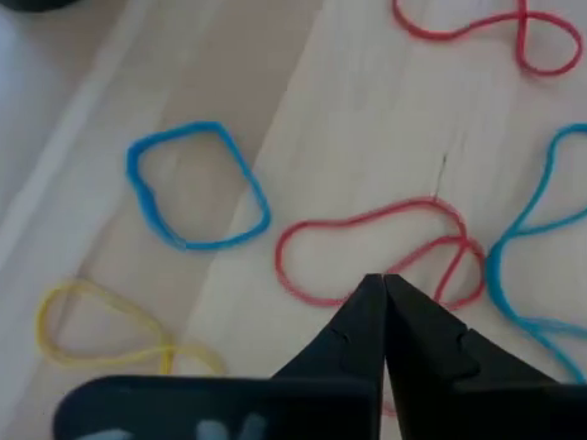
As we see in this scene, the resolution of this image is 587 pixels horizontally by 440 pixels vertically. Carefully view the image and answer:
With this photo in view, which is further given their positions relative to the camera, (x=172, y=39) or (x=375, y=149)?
(x=172, y=39)

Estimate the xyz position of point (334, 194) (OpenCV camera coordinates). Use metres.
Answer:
(0.017, -0.010, 0.162)

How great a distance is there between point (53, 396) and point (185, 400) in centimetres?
15.3

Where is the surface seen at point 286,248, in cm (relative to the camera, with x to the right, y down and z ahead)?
(-0.2, 1.1, 15.9)

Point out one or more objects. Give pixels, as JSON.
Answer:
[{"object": "red rubber band", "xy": [366, 249]}, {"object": "yellow band", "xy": [92, 323]}, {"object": "blue band", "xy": [196, 186]}]

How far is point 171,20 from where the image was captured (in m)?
0.199

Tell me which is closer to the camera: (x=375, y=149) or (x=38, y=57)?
(x=375, y=149)

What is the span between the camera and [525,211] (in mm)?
147

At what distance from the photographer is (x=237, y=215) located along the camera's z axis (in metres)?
0.166

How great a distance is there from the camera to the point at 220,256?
6.39 inches

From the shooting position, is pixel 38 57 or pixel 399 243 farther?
pixel 38 57

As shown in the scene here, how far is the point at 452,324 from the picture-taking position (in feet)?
0.239

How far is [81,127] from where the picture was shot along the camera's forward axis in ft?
0.621

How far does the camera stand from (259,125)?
176 millimetres

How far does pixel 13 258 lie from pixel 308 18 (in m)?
0.162

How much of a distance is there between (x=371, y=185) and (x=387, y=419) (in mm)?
85

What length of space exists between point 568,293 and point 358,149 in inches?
3.74

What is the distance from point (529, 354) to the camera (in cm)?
13.5
